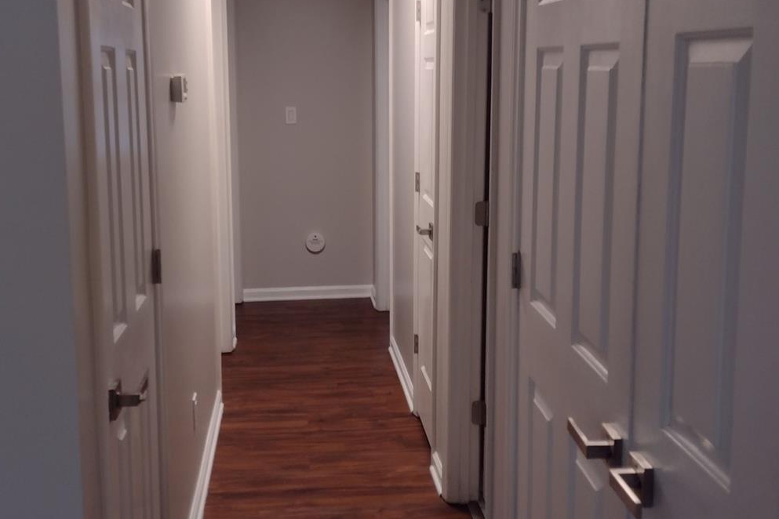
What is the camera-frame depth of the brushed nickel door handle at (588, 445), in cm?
167.8
